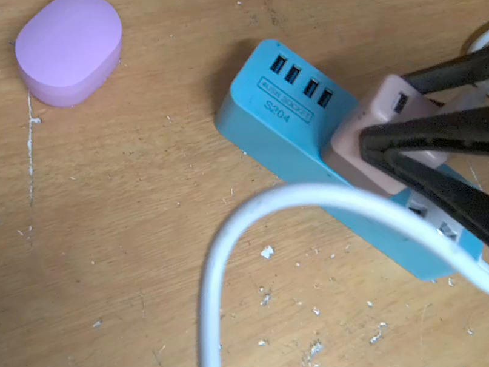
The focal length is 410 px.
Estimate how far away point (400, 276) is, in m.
0.239
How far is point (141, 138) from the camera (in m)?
0.226
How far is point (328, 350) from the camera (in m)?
0.217
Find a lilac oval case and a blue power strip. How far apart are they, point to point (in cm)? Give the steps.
Lilac oval case: pixel (69, 39), depth ≈ 20.6 cm
Blue power strip: pixel (284, 107), depth ≈ 21.4 cm
Gap across the image ≈ 11.4 cm
Depth gap = 21.4 - 20.6 = 0.8 cm
Distance = sqrt(gap across the image^2 + depth gap^2) = sqrt(11.4^2 + 0.8^2) = 11.4 cm
